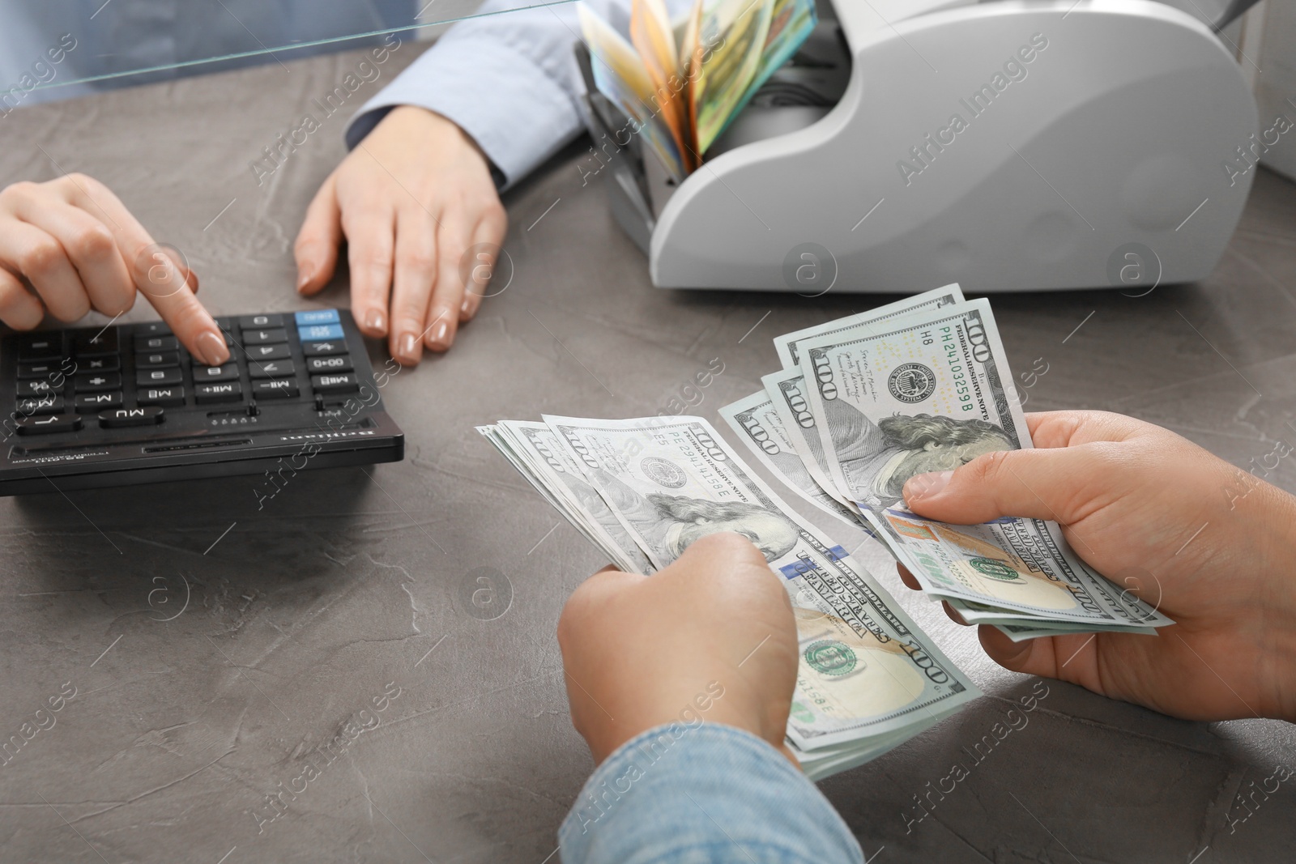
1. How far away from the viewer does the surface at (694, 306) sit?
approx. 20.5 inches
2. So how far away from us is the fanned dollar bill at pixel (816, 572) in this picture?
approx. 15.3 inches
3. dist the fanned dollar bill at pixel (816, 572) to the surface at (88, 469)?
approx. 8.4 inches
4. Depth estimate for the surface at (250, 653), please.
approx. 14.5 inches
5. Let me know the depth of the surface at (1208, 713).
approx. 14.1 inches
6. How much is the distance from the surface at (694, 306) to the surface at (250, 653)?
approx. 8.9 inches
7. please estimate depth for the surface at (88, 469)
approx. 15.5 inches
